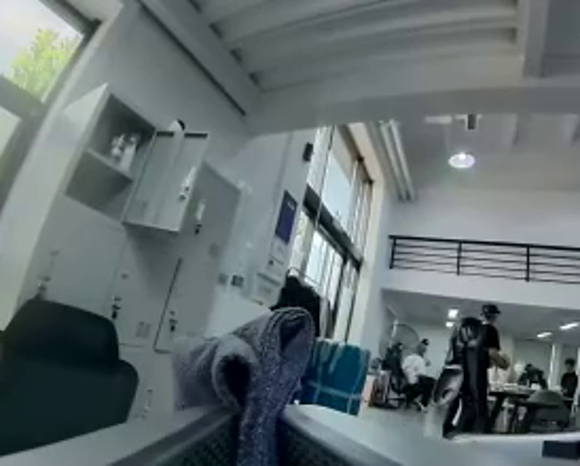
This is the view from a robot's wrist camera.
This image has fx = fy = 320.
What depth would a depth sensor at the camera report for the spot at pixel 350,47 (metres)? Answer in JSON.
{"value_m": 2.00}
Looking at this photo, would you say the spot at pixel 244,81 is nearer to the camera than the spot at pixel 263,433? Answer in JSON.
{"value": false}
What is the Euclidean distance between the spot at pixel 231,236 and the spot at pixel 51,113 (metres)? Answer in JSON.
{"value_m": 1.15}
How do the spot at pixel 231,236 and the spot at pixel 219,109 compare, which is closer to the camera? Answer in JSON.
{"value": "spot at pixel 231,236"}
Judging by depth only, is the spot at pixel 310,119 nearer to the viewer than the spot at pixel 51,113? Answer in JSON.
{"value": false}
